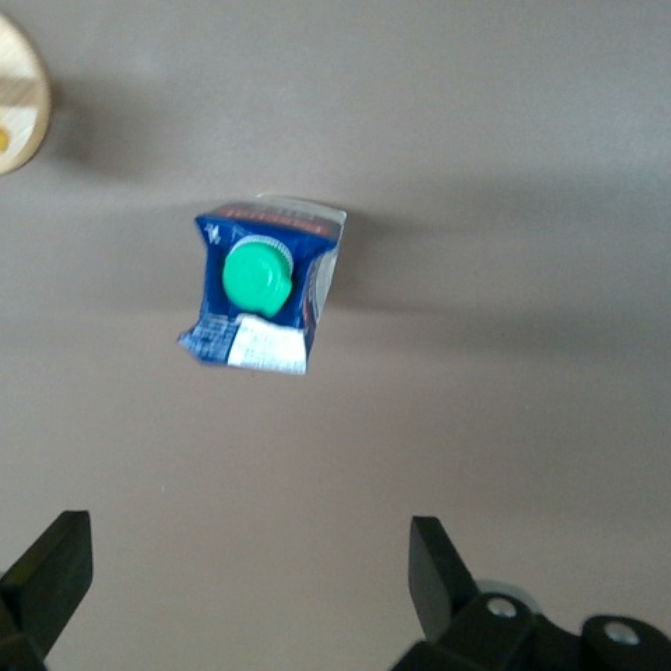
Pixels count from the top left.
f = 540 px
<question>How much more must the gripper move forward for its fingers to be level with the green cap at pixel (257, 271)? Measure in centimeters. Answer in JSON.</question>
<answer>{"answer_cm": 9.5}</answer>
